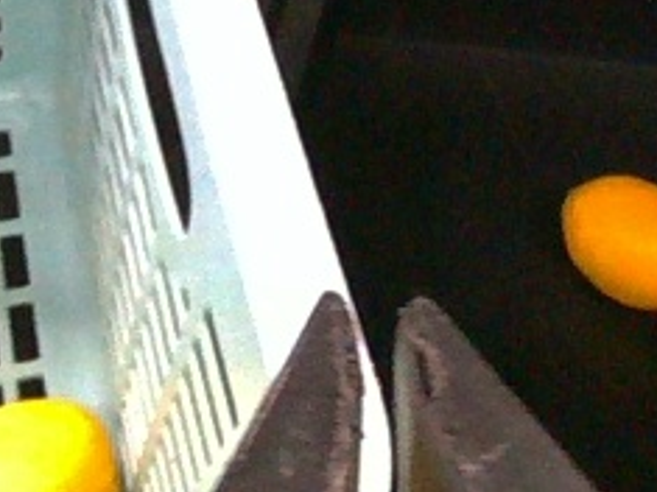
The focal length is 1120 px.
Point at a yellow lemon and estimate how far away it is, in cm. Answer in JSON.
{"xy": [636, 239], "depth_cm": 62.3}
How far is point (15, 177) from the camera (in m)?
0.42
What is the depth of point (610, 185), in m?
0.66
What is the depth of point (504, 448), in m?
0.08
